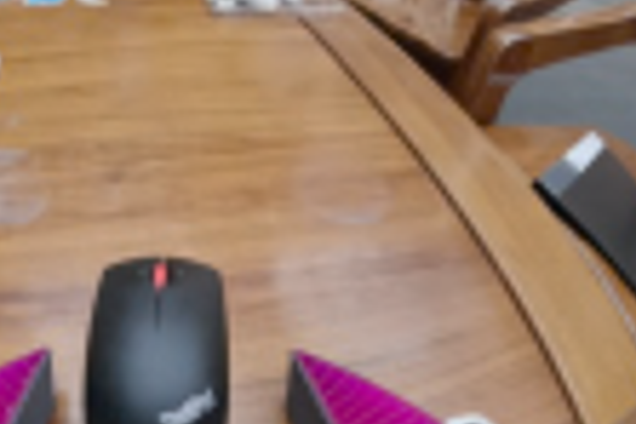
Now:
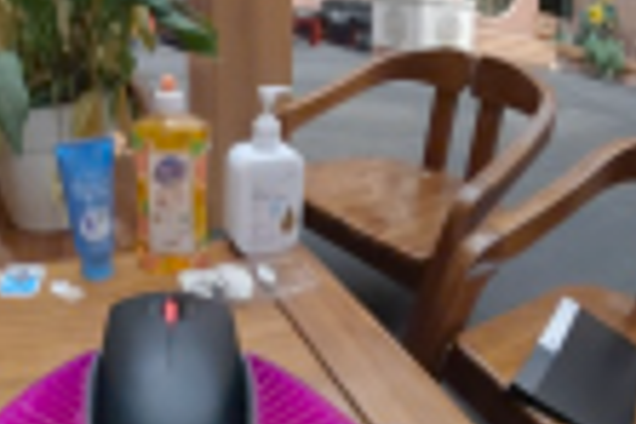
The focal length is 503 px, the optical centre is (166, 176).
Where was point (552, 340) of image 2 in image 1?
[578, 161]
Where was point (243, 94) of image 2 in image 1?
out of view
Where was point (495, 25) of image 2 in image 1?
out of view
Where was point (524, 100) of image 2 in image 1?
out of view
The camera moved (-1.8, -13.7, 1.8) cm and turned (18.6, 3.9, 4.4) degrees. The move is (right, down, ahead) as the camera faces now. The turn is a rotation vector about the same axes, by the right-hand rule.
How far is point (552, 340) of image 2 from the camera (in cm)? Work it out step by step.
Match in image 1: (578, 161)
Lens distortion: too large to triangulate
Depth ~ 56.6 cm
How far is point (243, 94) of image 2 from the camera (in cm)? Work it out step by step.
Match in image 1: out of view, so can't triangulate
Depth ~ 171.0 cm
